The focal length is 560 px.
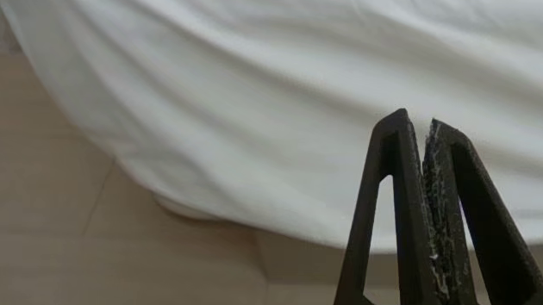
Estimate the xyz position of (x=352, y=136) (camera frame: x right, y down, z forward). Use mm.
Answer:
(70, -14, 479)

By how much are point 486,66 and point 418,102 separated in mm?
65

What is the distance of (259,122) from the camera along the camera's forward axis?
0.489 m

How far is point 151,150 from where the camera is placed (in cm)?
53.4

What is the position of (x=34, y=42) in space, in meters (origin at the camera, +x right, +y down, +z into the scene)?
(-0.192, -0.091, 0.512)

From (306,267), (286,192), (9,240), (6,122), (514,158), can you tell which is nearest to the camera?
(514,158)

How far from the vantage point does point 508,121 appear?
436 mm

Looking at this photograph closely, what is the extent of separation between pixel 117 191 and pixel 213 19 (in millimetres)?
607

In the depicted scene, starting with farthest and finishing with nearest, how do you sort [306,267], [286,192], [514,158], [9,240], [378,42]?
[9,240] → [306,267] → [286,192] → [514,158] → [378,42]

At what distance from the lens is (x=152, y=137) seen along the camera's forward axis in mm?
519

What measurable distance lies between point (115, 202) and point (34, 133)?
23.7cm

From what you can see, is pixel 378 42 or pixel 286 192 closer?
pixel 378 42

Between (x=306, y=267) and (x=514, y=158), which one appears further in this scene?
(x=306, y=267)

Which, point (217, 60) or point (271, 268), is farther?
point (271, 268)

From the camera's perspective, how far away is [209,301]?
2.768 ft

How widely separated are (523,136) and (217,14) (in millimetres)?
266

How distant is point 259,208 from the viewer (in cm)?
52.5

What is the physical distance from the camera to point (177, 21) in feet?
1.459

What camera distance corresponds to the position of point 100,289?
2.897 feet

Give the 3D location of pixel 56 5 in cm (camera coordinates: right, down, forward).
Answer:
(-16.1, -11.3, 47.0)

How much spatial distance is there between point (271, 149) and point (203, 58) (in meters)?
0.098

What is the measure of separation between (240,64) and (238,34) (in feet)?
0.076

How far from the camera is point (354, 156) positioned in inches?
19.30
